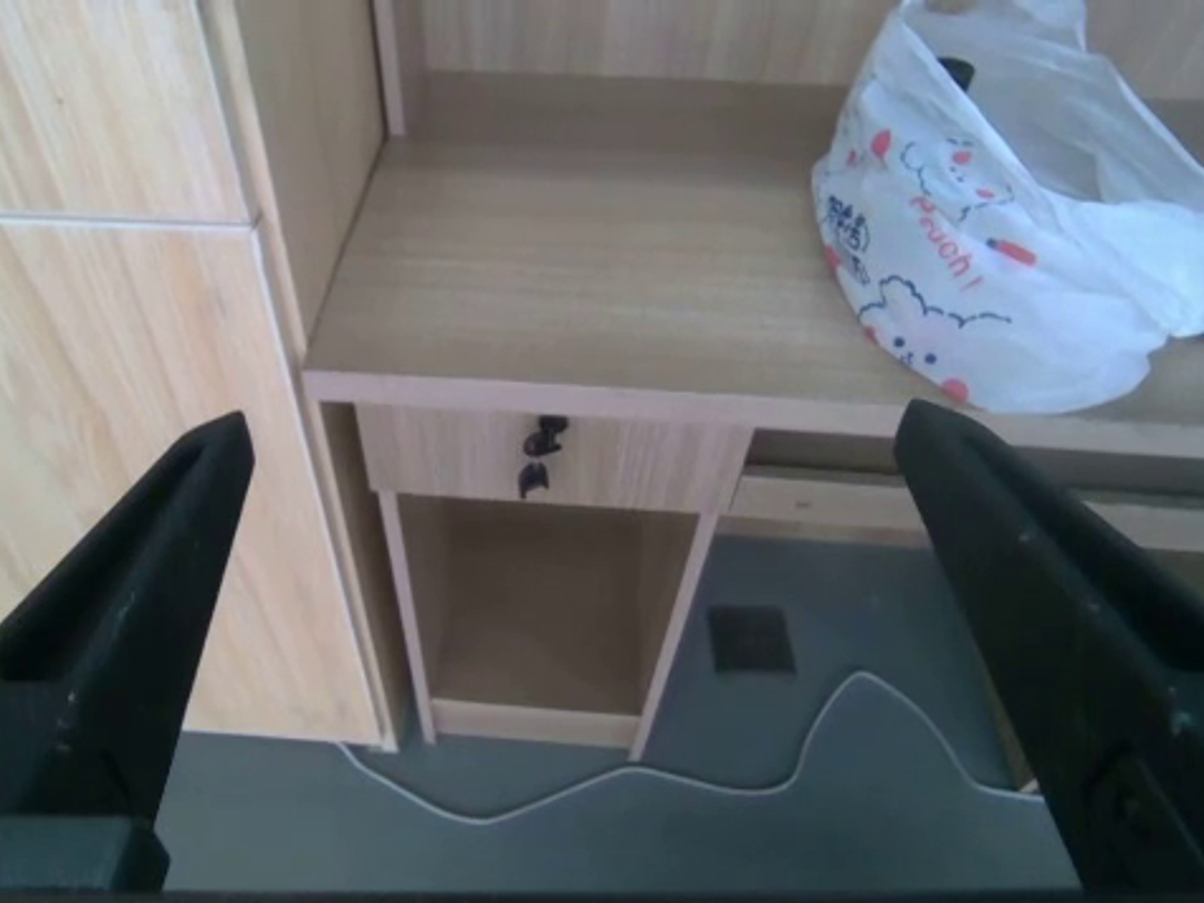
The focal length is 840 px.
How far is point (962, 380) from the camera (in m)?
0.53
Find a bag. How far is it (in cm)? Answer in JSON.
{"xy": [1025, 228], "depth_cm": 48.1}
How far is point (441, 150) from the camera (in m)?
0.72
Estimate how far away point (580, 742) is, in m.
1.04
